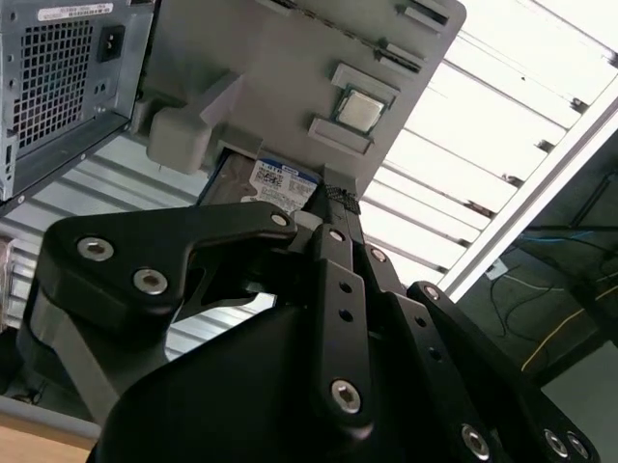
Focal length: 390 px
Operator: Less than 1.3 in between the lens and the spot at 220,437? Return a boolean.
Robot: False
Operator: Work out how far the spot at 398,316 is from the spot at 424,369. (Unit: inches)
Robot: Taking depth into account, the spot at 398,316 and the spot at 424,369 are 0.7 in apart.
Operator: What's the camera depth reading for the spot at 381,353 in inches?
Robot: The distance between the camera and the spot at 381,353 comes out to 3.5 in.
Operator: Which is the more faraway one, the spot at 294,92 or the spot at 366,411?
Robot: Of the spot at 294,92 and the spot at 366,411, the one farther from the camera is the spot at 294,92.
